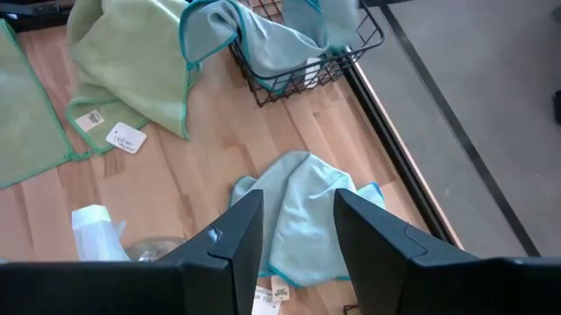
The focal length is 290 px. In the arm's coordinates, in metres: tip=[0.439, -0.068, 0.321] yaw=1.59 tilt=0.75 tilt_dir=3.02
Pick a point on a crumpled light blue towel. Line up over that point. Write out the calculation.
Crumpled light blue towel: pixel (303, 205)
Going straight down, the gripper lands at: (257, 252)
Error right in the picture ≈ 0.063 m
Error up in the picture ≈ 0.067 m
Picture right, in the arm's axes = (cos(yaw), sin(yaw)) = (cos(1.59), sin(1.59)) = (-0.019, 1.000)
Picture up, in the arm's axes = (-sin(yaw), cos(yaw)) = (-1.000, -0.019)
Move = error right × picture right + error up × picture up = 0.063 × (-0.019, 1.000) + 0.067 × (-1.000, -0.019) = (-0.068, 0.062) m
Goal = tip + move = (0.439, -0.068) + (-0.068, 0.062) = (0.371, -0.006) m
Length of the move = √((-0.068)² + 0.062²) = 0.092 m
Lined up to begin with (within 0.02 m)? 0.092 ≥ 0.02, so no
